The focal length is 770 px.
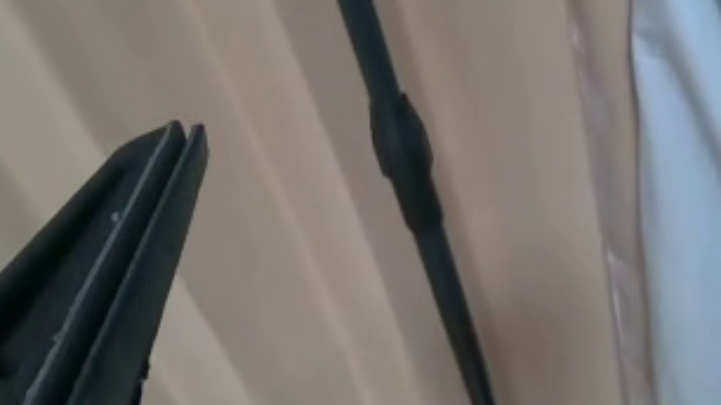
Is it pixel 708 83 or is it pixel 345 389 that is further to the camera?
pixel 345 389

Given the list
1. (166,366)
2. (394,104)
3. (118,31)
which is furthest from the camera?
(166,366)

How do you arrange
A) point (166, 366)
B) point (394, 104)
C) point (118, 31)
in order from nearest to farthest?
point (394, 104) < point (118, 31) < point (166, 366)

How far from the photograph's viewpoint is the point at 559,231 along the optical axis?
78.5 cm

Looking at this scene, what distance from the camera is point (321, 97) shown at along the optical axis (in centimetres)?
68.0

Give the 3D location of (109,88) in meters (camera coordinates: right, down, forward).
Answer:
(-0.215, -0.099, 0.673)

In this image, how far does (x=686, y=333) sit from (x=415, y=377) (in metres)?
0.31

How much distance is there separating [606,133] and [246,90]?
339 millimetres

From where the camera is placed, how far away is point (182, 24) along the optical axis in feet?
2.12

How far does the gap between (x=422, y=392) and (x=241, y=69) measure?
1.492 ft

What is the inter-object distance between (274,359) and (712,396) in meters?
0.51

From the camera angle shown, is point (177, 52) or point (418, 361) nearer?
point (177, 52)

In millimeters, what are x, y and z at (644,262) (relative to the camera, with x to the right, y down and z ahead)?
(305, 64, 800)

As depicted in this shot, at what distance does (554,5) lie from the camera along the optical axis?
0.64 meters

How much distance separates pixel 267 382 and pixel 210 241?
0.722 ft

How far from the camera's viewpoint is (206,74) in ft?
2.21

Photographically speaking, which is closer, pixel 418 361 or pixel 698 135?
pixel 698 135

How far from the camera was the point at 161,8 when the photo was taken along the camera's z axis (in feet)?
2.08

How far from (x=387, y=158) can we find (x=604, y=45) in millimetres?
258

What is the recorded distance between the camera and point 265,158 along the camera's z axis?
732 mm

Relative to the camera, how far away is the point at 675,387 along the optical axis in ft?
2.86

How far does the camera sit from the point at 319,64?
0.66 metres

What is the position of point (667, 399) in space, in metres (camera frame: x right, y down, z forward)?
(0.367, 0.235, 0.888)
